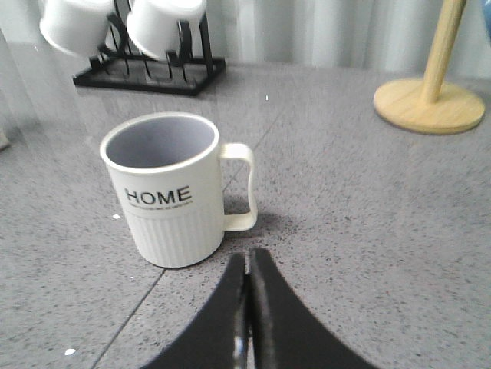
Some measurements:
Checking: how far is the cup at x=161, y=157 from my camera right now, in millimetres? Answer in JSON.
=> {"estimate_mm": 297}
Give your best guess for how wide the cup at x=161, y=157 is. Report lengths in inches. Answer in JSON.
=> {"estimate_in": 3.9}
